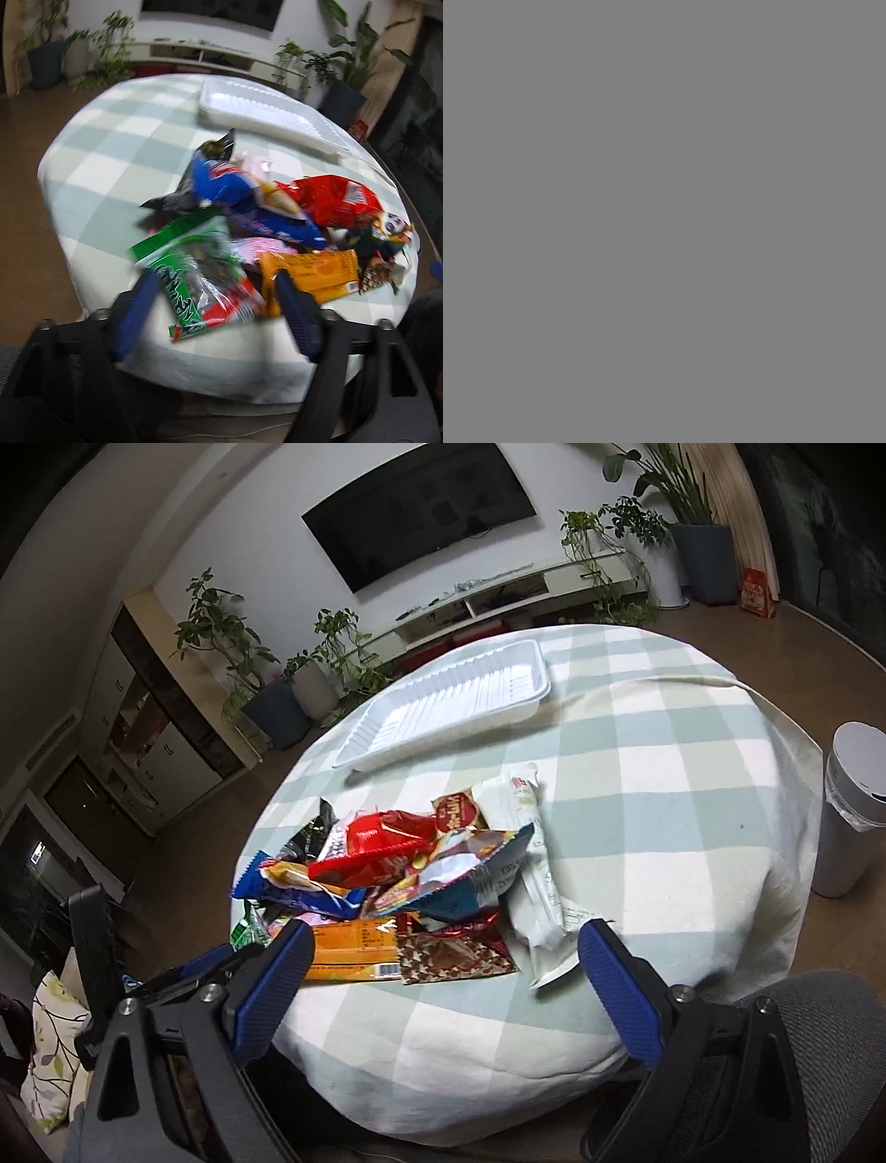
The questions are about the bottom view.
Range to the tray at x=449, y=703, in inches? Around 17.5 in
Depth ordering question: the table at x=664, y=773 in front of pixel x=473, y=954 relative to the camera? Nope
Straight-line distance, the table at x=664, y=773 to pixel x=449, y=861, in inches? Around 6.8 in
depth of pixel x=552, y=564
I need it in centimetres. Around 152.3 cm
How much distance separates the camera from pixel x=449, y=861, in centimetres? Around 15.8 cm
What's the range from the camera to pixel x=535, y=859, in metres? Around 0.163 m
